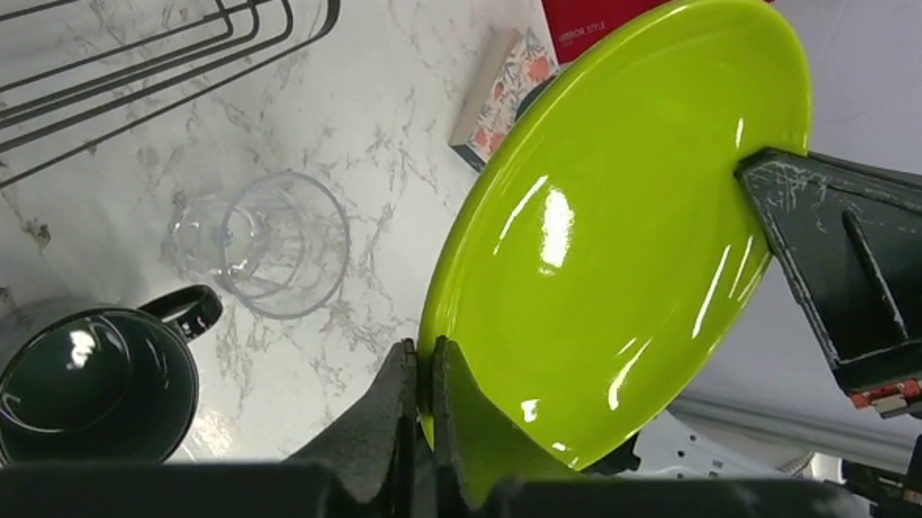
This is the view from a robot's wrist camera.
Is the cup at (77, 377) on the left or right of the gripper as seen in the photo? left
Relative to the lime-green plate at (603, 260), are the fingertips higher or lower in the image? lower
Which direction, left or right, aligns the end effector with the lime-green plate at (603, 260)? right
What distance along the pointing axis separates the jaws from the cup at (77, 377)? 9.7 cm
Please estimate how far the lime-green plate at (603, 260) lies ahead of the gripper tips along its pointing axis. 4.9 cm
